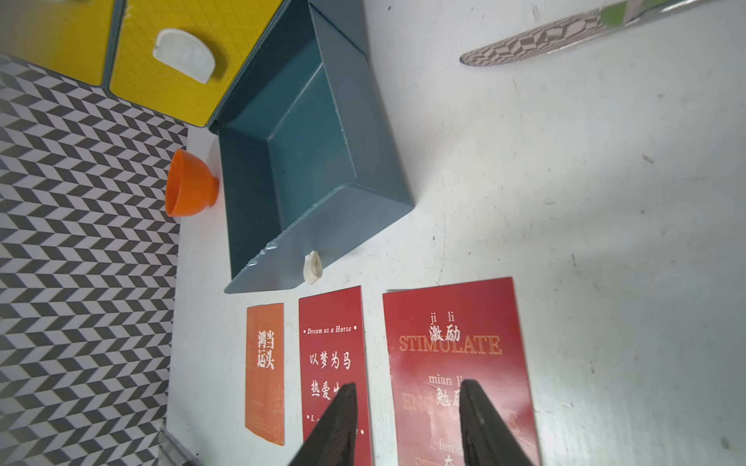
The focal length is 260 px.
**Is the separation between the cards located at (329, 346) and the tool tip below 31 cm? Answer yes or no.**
Yes.

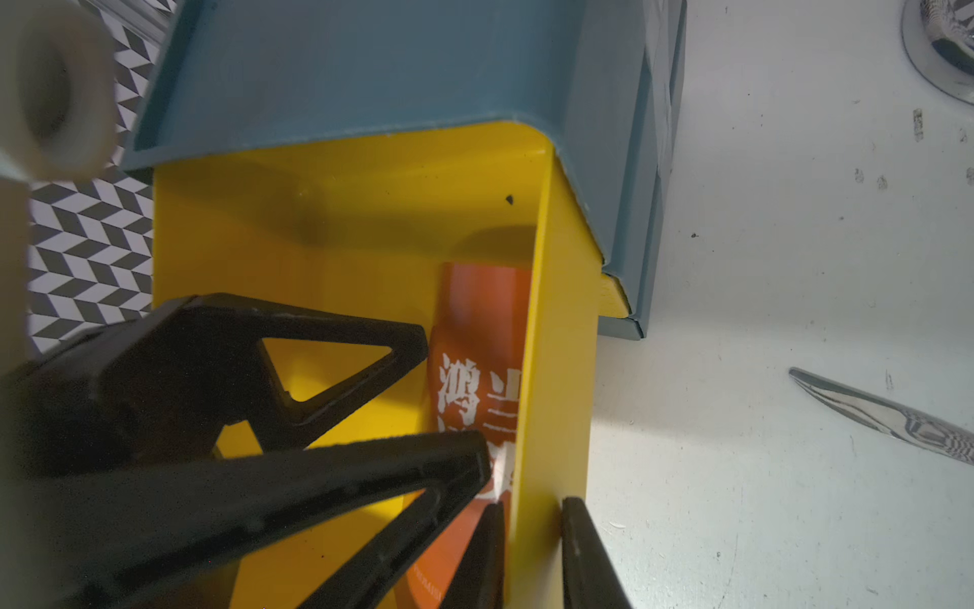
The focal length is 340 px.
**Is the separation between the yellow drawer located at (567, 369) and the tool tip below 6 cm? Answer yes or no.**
Yes.

